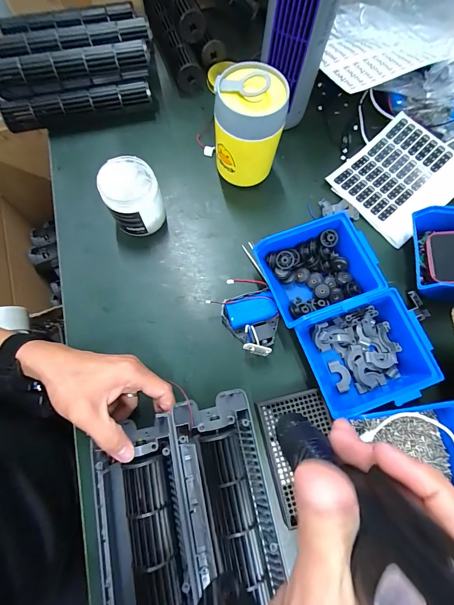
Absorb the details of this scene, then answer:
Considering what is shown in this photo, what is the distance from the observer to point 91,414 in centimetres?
28.5

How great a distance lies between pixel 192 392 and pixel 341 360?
200 mm

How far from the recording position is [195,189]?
46.6 cm

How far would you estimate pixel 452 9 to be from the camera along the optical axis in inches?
21.30

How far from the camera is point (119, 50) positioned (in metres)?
0.437

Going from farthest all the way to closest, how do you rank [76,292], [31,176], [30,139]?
[31,176], [30,139], [76,292]

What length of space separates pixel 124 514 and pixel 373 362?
0.334m

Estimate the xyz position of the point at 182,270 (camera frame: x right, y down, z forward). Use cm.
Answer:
(-6.4, -4.7, 42.2)

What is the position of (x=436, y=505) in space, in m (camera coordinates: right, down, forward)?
(0.083, 0.081, 0.115)

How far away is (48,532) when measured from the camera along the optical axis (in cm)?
34.7

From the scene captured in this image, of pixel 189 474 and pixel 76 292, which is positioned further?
pixel 76 292

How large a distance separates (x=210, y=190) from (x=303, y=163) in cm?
16.4

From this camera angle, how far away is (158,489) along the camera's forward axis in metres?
0.292

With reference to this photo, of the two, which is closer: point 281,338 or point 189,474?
point 189,474

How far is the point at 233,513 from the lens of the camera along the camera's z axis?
0.288m

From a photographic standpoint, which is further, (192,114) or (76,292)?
(192,114)

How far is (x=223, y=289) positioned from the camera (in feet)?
1.362

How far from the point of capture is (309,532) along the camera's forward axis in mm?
109

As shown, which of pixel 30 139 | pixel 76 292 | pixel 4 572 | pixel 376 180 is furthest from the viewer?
pixel 30 139

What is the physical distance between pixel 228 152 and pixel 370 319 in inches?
11.80

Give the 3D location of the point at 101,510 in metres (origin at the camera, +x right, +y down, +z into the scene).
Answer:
(-0.123, 0.203, 0.283)

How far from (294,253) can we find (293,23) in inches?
11.17

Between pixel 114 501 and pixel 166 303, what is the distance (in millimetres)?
231
